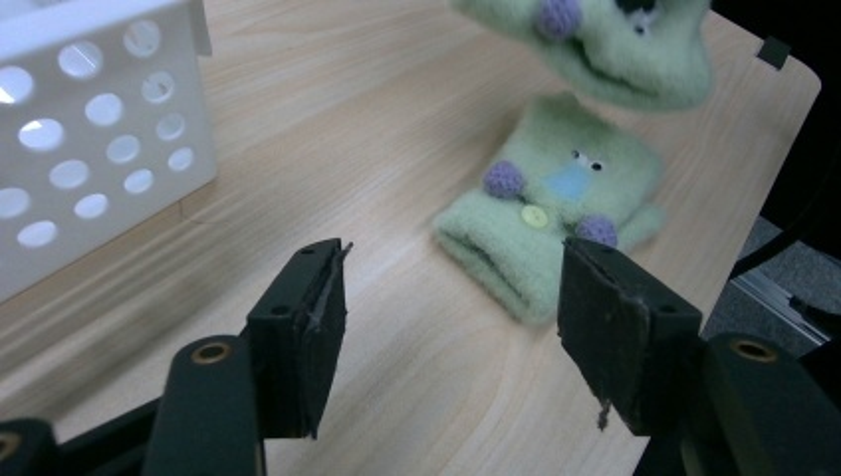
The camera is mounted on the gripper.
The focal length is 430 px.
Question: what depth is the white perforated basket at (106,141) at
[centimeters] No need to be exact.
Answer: Estimated at 12 cm.

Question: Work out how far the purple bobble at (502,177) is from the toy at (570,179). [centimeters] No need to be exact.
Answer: The distance is about 3 cm.

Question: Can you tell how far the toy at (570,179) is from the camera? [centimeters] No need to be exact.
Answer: The depth is 18 cm.

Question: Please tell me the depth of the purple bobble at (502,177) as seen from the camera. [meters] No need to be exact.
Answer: Roughly 0.17 m.

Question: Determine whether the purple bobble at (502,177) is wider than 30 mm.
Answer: No

